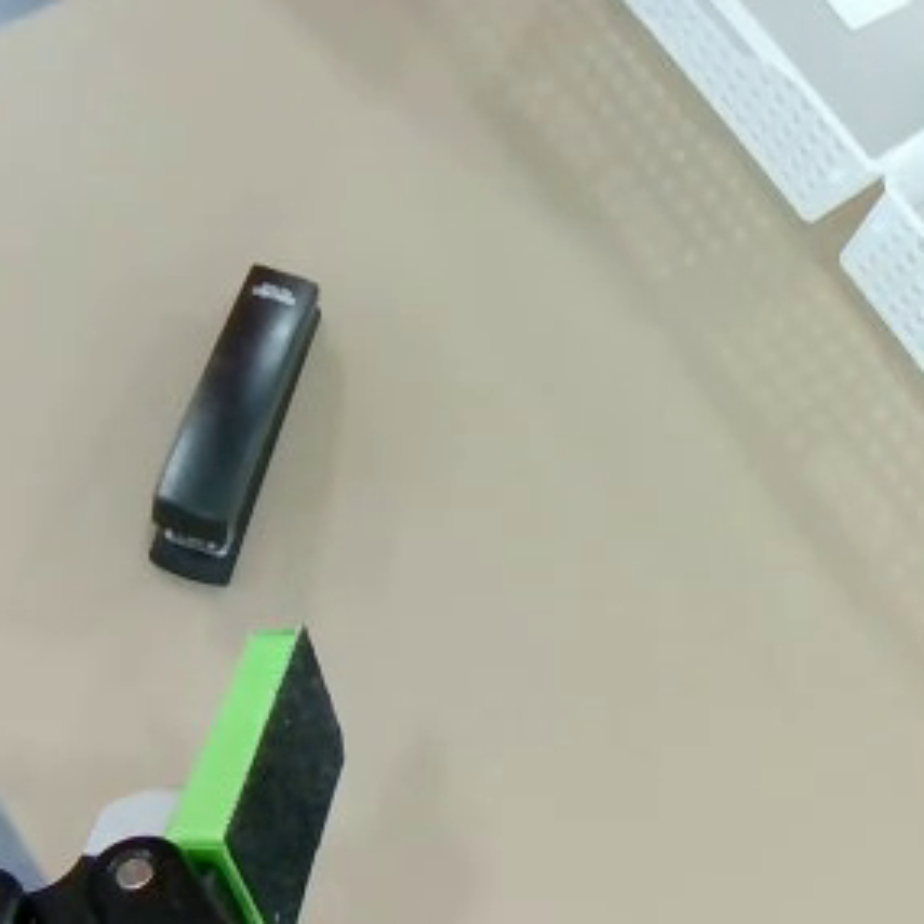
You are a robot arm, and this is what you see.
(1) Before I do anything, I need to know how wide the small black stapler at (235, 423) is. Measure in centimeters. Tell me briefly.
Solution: For the small black stapler at (235, 423), the width is 4 centimeters.
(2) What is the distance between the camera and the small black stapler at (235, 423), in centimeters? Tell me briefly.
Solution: The camera is separated from the small black stapler at (235, 423) by 40 centimeters.
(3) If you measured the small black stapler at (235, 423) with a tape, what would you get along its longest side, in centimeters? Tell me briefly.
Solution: Measured end to end, the small black stapler at (235, 423) is approximately 12 centimeters.
